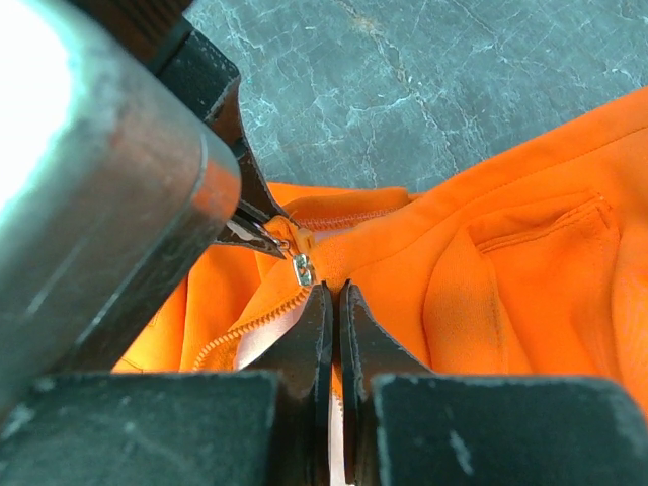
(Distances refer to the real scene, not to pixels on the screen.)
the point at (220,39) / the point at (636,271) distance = 0.286m
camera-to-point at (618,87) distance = 0.259m
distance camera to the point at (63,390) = 0.035m
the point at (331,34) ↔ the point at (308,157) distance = 0.088m
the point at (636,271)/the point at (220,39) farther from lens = the point at (220,39)
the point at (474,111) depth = 0.270m
